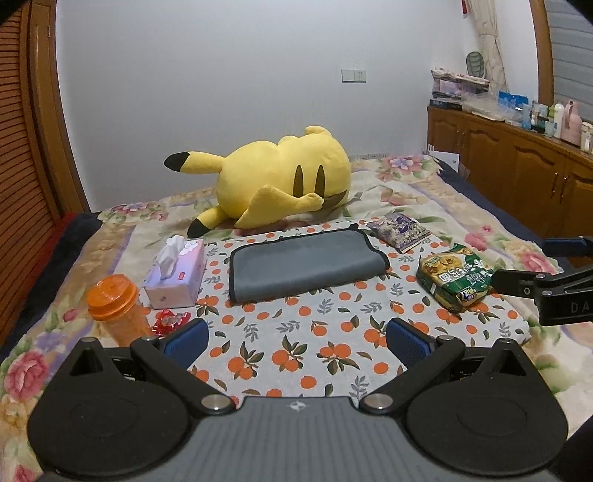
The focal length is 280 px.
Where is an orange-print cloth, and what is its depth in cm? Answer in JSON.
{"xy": [320, 342], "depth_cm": 39.3}
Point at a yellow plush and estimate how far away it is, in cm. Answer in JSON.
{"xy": [262, 194], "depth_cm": 62.9}
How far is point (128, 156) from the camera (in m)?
1.477
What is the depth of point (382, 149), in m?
1.806
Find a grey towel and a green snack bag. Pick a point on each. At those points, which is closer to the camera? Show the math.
Grey towel: pixel (295, 265), depth ~ 53.2 cm
Green snack bag: pixel (456, 277), depth ~ 42.4 cm
Comparison: 42.4 < 53.2
Closer: green snack bag
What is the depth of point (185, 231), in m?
0.775
